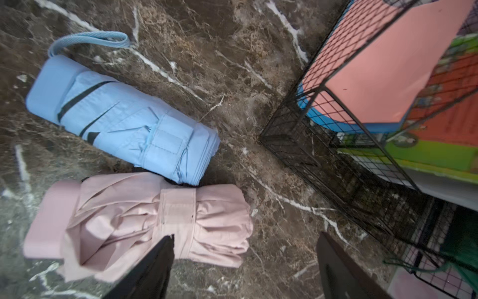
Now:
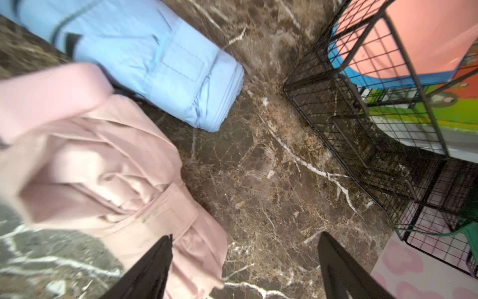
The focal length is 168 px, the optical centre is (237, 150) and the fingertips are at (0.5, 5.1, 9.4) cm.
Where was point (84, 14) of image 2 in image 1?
[100, 118]
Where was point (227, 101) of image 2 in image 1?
[202, 164]
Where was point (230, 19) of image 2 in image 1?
[211, 92]
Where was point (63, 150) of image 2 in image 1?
[83, 229]
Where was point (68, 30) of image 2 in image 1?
[89, 130]
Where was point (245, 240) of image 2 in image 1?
[233, 275]
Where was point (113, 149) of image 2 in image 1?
[107, 206]
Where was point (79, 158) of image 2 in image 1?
[93, 226]
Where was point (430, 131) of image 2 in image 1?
[395, 170]
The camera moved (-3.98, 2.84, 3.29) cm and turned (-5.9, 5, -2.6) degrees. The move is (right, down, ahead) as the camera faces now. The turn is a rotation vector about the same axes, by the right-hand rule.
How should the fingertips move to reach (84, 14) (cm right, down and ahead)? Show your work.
Same point in image 1: (100, 118)
Lens distortion: small
With the camera's turn undone = (100, 118) rotated by (5.9, -5, 2.6) degrees = (71, 89)
Parallax in y = 89 - 14 = 75 px
Pixels from centre = 89 - 150 = -61 px
Depth = (focal length × move down - pixels from centre × move ahead) / parallax = (168 × 2.84 - (-61) × 3.29) / 75 = (477.12 - (-200.69)) / 75 = 677.81 / 75 = 9.0 cm
Right of the camera ≈ -8.3 cm
Down from the camera ≈ -6.9 cm
Offset = (right, down, depth) - fingertips = (-8.3, -6.9, 9.0) - (0.5, 5.1, 9.4) = (-8.8, -12.0, -0.4) cm
Between the fingers? no
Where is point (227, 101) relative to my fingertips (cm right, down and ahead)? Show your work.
Same point in image 1: (202, 164)
Lens distortion: small, but non-square pixels can throw off triangulation
Estimated depth ≈ 12.4 cm
Right of the camera ≈ -0.7 cm
Down from the camera ≈ -3.3 cm
Offset = (right, down, depth) - fingertips = (-0.7, -3.3, 12.4) - (0.5, 5.1, 9.4) = (-1.2, -8.4, 3.0) cm
Between the fingers? no
